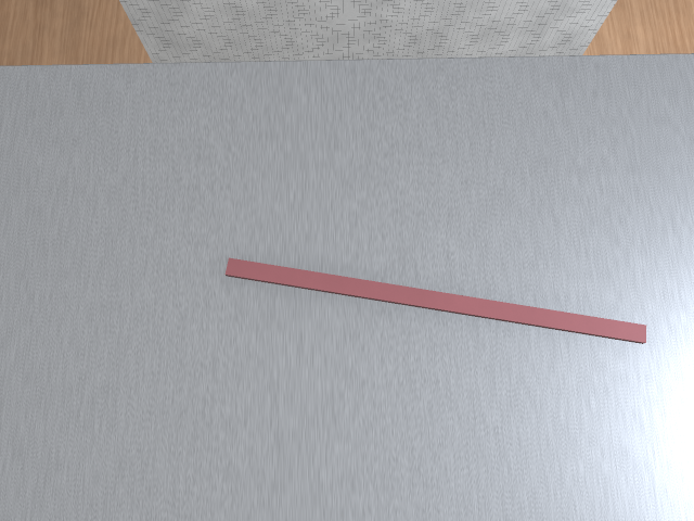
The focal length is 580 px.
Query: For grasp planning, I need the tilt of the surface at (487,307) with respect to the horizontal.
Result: ~0 degrees
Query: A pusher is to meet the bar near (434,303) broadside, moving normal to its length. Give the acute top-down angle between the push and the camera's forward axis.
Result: ~9 degrees
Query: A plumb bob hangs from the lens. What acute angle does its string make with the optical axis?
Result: ~16 degrees
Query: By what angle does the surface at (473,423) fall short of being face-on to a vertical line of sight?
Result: ~0 degrees
